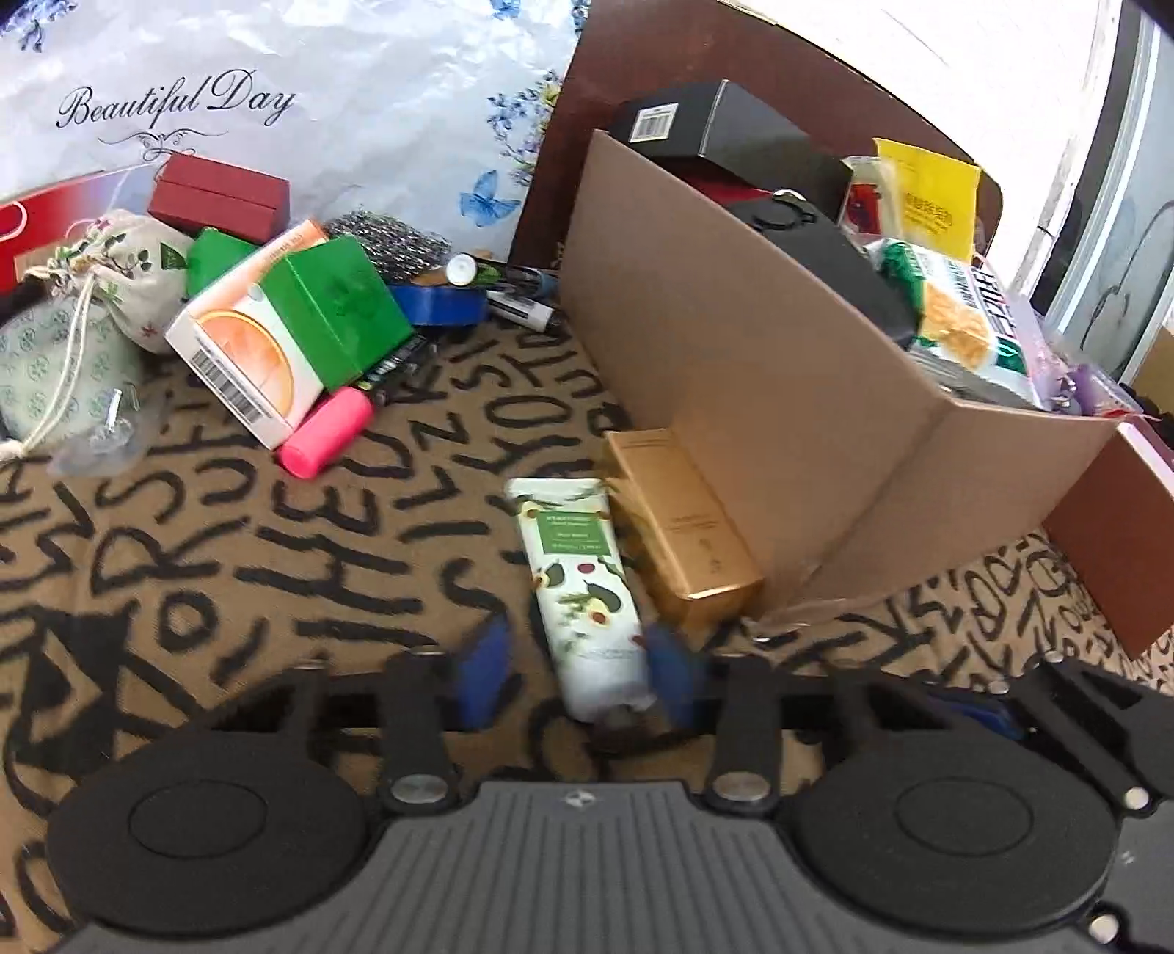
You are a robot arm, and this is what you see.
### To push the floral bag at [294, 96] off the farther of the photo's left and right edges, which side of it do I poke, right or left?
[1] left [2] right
[1]

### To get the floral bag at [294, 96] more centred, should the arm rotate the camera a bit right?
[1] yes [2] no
[2]

